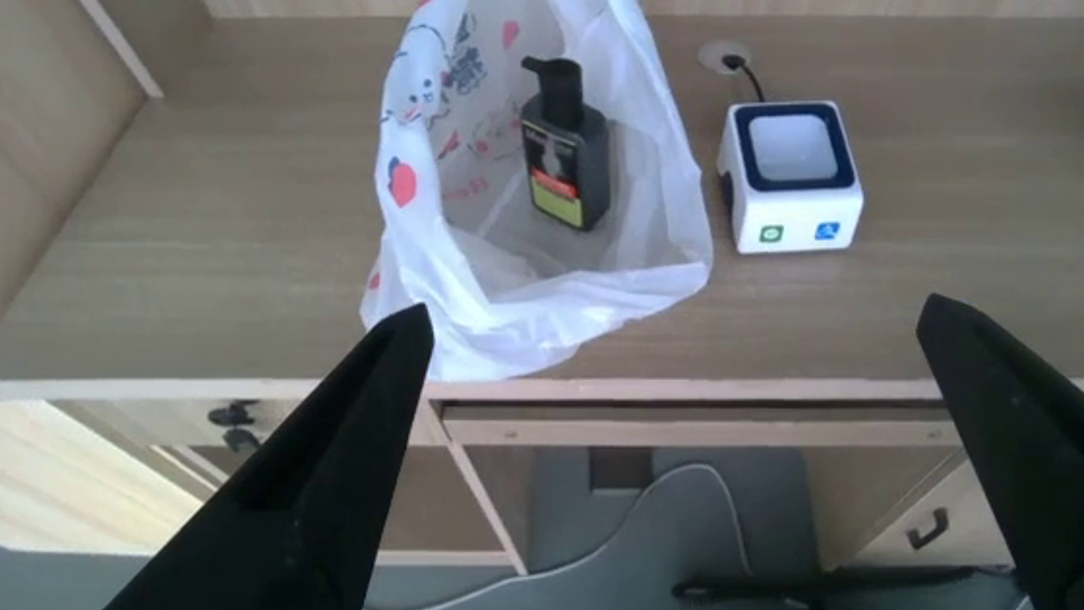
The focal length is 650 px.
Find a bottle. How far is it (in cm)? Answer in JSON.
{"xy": [564, 124], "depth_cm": 46.8}
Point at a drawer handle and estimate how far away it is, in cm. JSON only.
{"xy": [920, 541], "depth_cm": 80.4}
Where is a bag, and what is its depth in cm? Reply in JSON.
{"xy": [529, 297], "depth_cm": 38.3}
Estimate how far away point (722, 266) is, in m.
0.529
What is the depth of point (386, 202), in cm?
39.8
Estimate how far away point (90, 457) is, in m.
0.703
